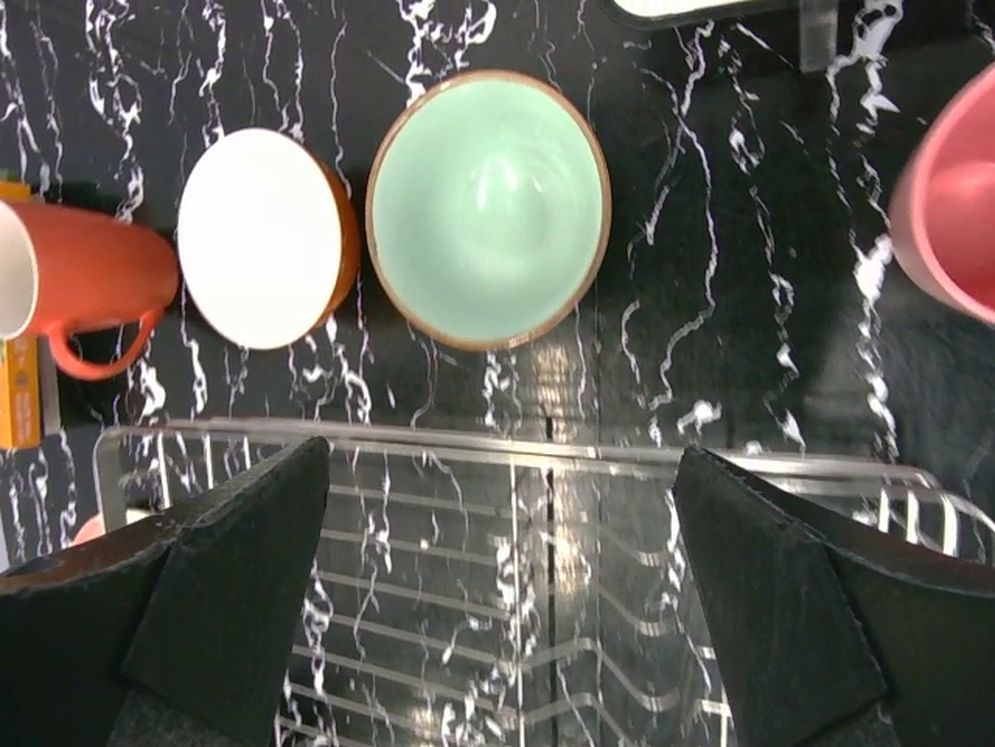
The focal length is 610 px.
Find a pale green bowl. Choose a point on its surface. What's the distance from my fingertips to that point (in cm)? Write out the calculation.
Where the fingertips would meet: pixel (496, 459), depth ≈ 14.9 cm
Pale green bowl: pixel (487, 207), depth ≈ 30.7 cm
Forward = object depth - fingertip depth = 30.7 - 14.9 = 15.8 cm
Right of the fingertips ≈ -0.6 cm
Down from the fingertips ≈ -10.6 cm
Straight-line distance = sqrt(forward^2 + right^2 + down^2) = sqrt(15.8^2 + (-0.6)^2 + (-10.6)^2) = 19.0 cm
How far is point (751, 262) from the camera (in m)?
0.288
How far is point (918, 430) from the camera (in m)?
0.270
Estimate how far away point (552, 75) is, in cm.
31.2
